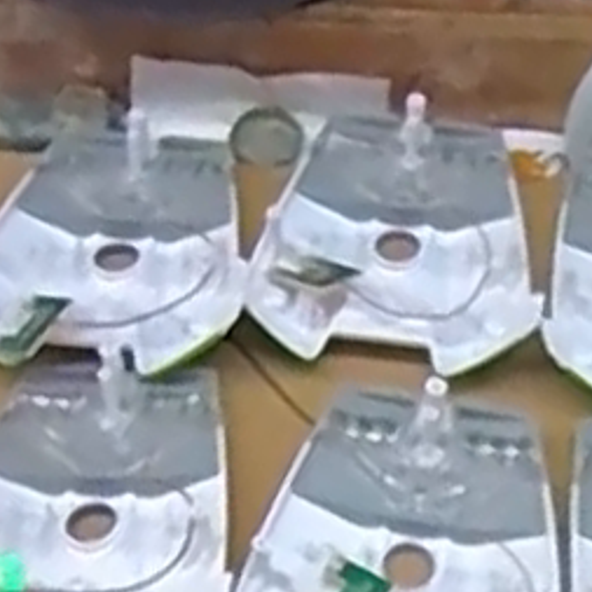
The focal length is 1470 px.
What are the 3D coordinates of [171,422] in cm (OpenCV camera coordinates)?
(-4.0, 4.0, 47.9)

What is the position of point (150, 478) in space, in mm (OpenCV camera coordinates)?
(-46, 57, 470)

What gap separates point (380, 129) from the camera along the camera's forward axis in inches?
21.75

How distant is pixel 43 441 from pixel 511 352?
0.15m

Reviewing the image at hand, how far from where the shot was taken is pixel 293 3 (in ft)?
1.70

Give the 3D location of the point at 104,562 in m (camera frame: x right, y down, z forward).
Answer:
(-0.058, 0.080, 0.455)

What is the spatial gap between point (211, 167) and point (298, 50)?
55 millimetres

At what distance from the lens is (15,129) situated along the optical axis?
0.56m

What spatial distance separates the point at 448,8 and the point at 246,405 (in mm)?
163

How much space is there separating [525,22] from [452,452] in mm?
164

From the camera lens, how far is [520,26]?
1.732ft

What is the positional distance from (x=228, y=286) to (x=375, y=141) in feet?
0.30

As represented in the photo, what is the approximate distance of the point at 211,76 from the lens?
56.0 centimetres

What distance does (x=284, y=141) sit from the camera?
0.56 m

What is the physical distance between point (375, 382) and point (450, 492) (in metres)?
0.05

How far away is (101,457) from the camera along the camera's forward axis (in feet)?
1.56

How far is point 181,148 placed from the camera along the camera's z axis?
545mm

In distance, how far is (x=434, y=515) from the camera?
461 mm
